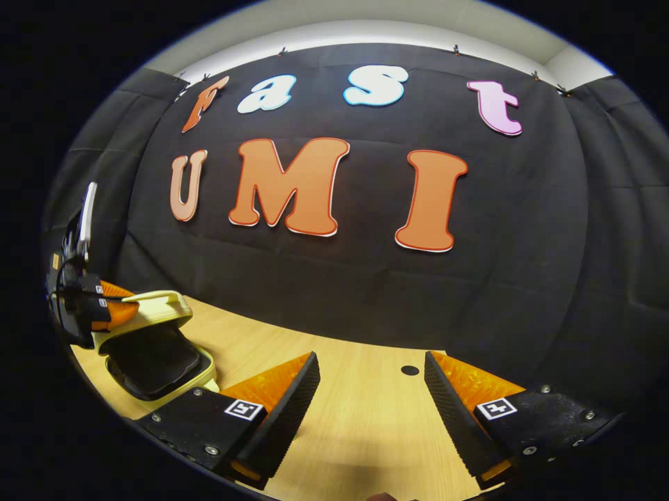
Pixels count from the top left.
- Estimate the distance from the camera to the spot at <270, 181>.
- 589 mm
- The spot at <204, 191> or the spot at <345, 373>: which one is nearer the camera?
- the spot at <345, 373>
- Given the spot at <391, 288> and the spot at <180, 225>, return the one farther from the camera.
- the spot at <180, 225>
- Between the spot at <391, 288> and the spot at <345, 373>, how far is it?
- 286 mm
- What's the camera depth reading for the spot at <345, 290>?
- 605 mm
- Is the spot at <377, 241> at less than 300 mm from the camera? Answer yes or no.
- no
